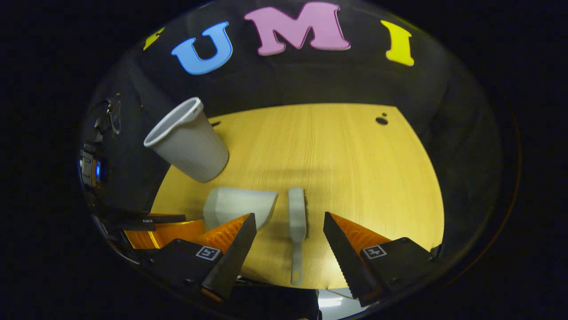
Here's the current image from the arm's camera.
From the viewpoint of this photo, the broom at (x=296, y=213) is 28 centimetres away.
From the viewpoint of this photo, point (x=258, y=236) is 30 centimetres away.
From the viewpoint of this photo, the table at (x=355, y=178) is 34 centimetres away.
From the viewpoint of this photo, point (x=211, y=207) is 35 centimetres away.
